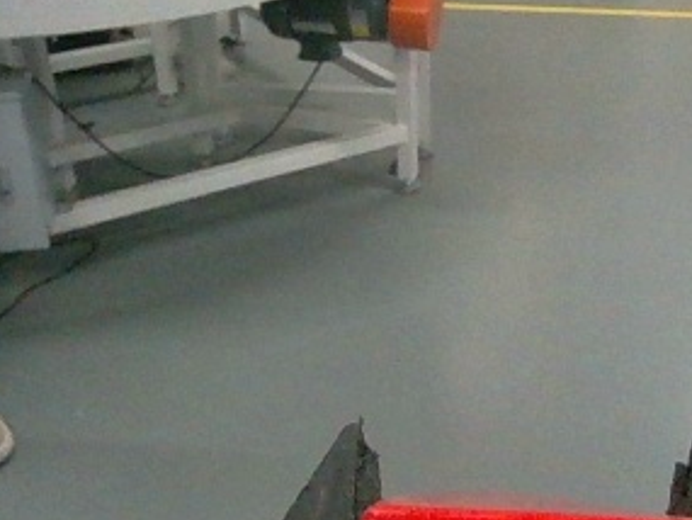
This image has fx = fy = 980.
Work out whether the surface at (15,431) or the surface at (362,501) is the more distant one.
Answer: The surface at (15,431) is deeper.
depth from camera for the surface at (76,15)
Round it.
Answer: That's 1.6 meters.
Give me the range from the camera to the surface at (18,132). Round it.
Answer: That's 1.8 meters.
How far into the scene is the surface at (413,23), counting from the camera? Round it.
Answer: Around 2.0 meters.
